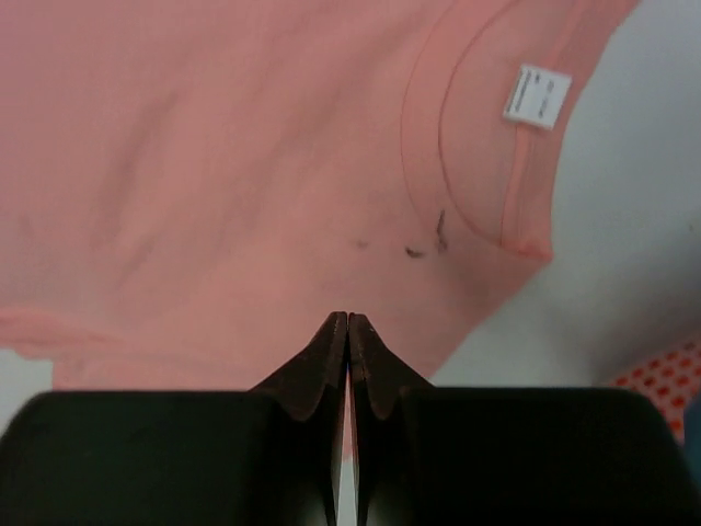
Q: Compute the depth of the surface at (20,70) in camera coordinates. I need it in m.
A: 0.230
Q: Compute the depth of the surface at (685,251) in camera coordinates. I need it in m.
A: 0.254
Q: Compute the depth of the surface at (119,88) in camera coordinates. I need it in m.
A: 0.231
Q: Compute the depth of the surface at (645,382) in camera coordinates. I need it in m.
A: 0.256
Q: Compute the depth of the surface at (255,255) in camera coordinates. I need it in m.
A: 0.258
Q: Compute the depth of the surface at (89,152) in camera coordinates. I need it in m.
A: 0.242
